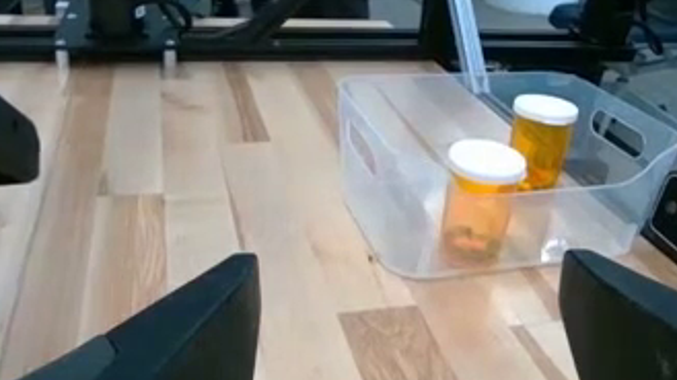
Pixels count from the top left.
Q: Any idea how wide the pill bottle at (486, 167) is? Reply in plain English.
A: 0.037 metres wide.
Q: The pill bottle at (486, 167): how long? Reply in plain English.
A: Probably 0.075 metres.
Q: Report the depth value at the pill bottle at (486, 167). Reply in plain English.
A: Somewhere near 0.386 metres.
